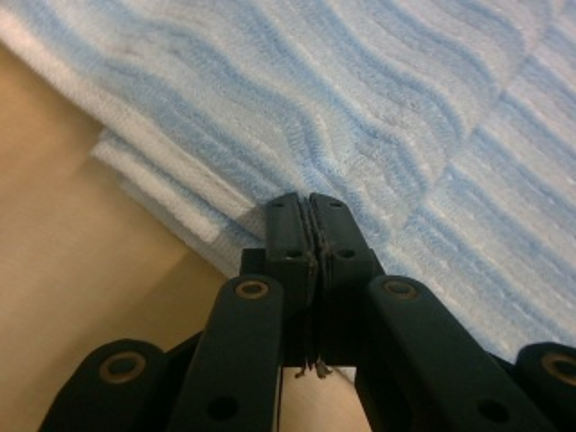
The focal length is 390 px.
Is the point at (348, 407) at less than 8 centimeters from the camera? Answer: No
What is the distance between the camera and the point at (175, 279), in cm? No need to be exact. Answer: ~11 centimeters
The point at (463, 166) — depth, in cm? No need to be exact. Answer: ~13 centimeters
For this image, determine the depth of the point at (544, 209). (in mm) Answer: ~147 millimeters
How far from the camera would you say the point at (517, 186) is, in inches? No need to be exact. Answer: ~6 inches
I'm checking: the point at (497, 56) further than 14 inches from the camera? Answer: No
